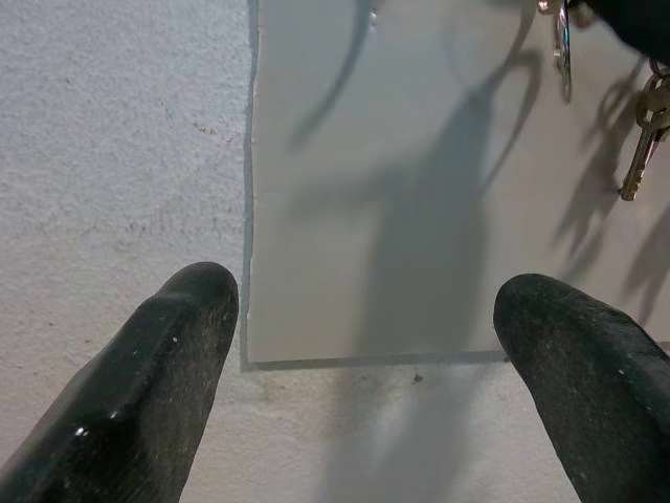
[request] Depth check: is point (45, 217) in front of point (573, 184) from the camera's point of view?
[reply] yes
[request] I'd like the distance from the camera to point (282, 389). Report lengths in millimetres.
[reply] ~212mm
[request] Give the 3D distance separating point (282, 389) and point (507, 412). Report lengths in millimetres.
[reply] ~129mm
